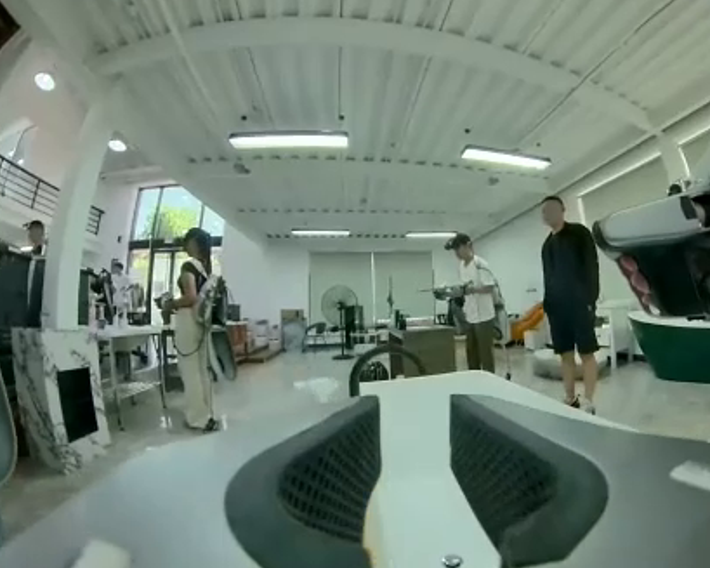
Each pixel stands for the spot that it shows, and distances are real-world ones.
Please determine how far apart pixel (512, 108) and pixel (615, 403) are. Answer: 3.07 meters
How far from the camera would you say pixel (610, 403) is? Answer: 1.51 meters
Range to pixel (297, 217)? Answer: 5.24 meters
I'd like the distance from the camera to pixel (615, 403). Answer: 1.47 meters
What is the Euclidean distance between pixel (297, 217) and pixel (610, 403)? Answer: 5.56 meters
